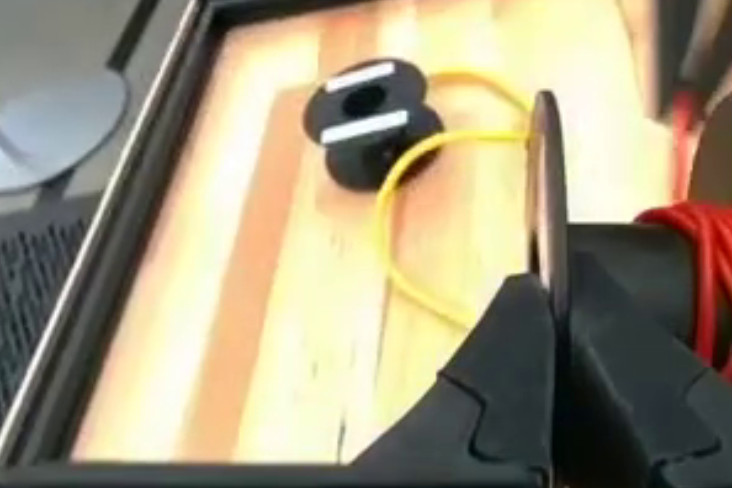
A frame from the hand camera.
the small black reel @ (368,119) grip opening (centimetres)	5.7
